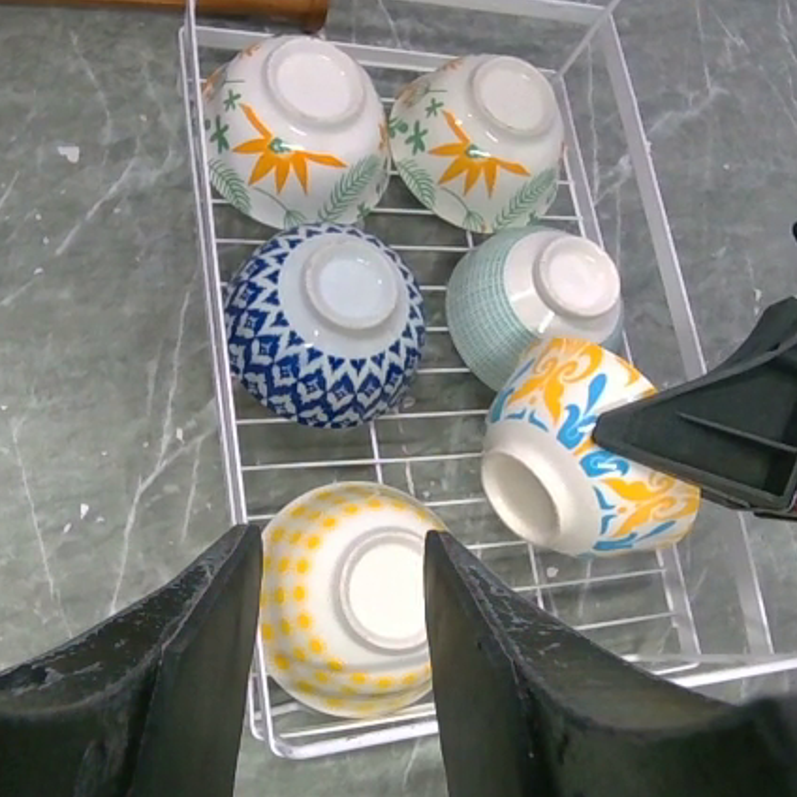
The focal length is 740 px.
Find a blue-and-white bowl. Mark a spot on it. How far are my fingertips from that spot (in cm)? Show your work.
Where the fingertips would meet: pixel (353, 541), depth ≈ 14.9 cm
Blue-and-white bowl: pixel (322, 307), depth ≈ 35.6 cm
Forward = object depth - fingertip depth = 35.6 - 14.9 = 20.7 cm
Right of the fingertips ≈ -1.3 cm
Down from the fingertips ≈ -8.7 cm
Total distance = √(forward² + right² + down²) = √(20.7² + (-1.3)² + (-8.7)²) = 22.5 cm
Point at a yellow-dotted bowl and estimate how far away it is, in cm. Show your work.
Position in the image: (343, 566)
Opposite edges: (340, 714), (356, 483)
Span in the image = √((356 - 340)² + (714 - 483)²) = 232 px
Physical span ≈ 11.2 cm
Distance = focal length · physical span / span in the image = 740 · 11.2 / 232 = 35.7 cm
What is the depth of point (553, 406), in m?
0.332
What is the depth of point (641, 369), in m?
0.529
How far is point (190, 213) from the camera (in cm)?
46.1
